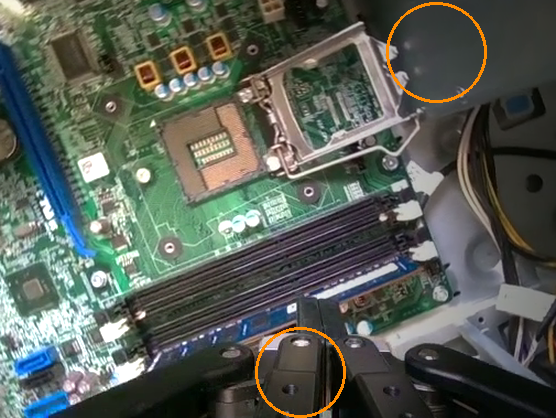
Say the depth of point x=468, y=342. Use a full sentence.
Point x=468, y=342 lies at roughly 8.9 inches from the camera.

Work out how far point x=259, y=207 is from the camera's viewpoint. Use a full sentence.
From where the picture was taken, point x=259, y=207 is about 8.6 inches away.

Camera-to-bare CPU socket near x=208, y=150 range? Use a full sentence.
Along the camera's viewing axis, the bare CPU socket near x=208, y=150 is 8.5 inches out.

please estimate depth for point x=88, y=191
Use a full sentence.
The range from the camera to point x=88, y=191 is 8.6 inches.

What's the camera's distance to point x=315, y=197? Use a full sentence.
From the viewpoint of this photo, point x=315, y=197 is 8.6 inches away.

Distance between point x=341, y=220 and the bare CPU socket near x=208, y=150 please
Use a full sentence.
The distance of point x=341, y=220 from the bare CPU socket near x=208, y=150 is about 2.9 inches.

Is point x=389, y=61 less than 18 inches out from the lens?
Yes

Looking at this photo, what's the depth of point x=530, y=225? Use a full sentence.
Seen from the camera, point x=530, y=225 lies at a depth of 9.1 inches.

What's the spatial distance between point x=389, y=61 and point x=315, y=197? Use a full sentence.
The distance separating point x=389, y=61 and point x=315, y=197 is roughly 2.9 inches.

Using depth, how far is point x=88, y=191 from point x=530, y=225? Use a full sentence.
Going straight from point x=88, y=191 to point x=530, y=225 covers 9.1 inches.

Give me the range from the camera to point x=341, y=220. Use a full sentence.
Point x=341, y=220 appears at a camera distance of 8.4 inches.

